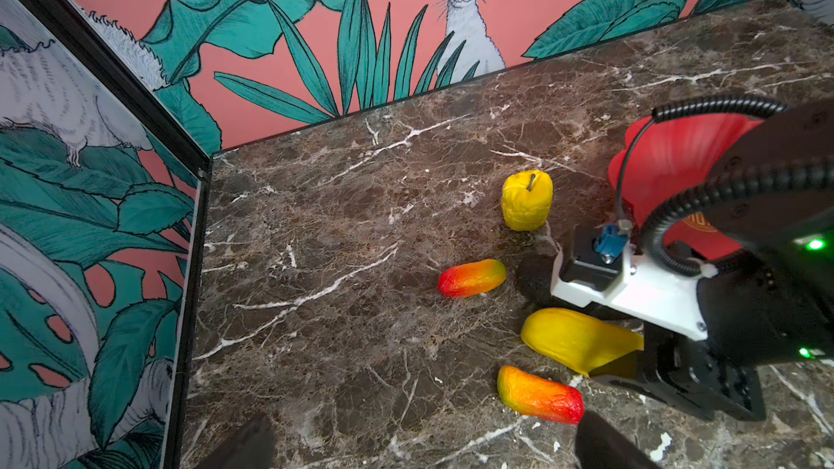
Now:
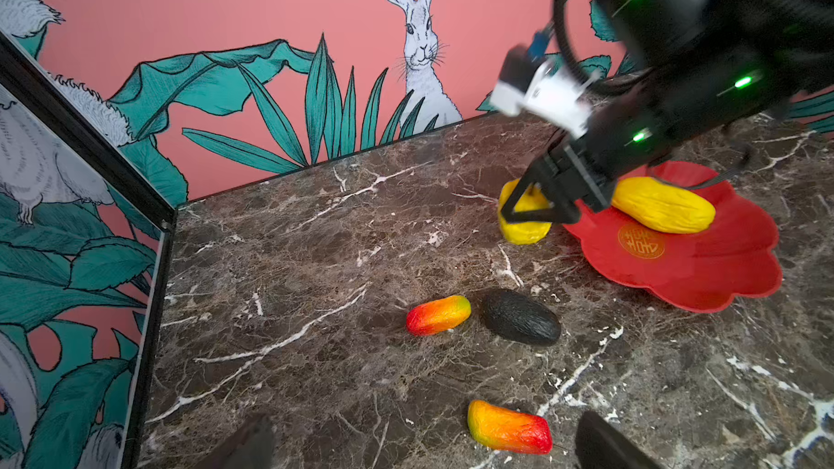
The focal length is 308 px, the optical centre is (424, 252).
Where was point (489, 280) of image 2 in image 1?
[526, 246]
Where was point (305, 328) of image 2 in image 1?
[337, 282]
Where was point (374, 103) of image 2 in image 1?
[410, 46]
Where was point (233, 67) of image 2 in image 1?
[264, 3]
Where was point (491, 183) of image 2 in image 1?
[534, 140]
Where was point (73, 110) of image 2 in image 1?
[108, 50]
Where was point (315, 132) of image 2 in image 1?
[347, 78]
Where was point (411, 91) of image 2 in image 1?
[451, 34]
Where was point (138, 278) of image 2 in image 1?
[179, 225]
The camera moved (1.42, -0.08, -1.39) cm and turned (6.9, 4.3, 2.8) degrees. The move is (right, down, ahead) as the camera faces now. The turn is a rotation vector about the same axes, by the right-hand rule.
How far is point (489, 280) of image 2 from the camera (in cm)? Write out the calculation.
Same point in image 1: (526, 246)
Lens distortion: small
Without the rotation = (526, 246) rotated by (-6.9, -4.3, -2.8) degrees = (502, 279)
Disparity in x = 502 - 489 = 13 px
Pixels from centre = 502 - 424 = 78 px
Depth = (focal length * move right - pixels from centre * move ahead) / disparity = (308 * 1.42 - 78 * (-1.39)) / 13 = (437.36 - (-108.42)) / 13 = 545.78 / 13 = 42.0 cm
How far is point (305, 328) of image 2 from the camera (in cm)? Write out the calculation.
Same point in image 1: (337, 282)
Lens distortion: small
Without the rotation = (337, 282) rotated by (-6.9, -4.3, -2.8) degrees = (312, 326)
Disparity in x = 312 - 305 = 7 px, too small to triangulate
Depth: about 40.2 cm
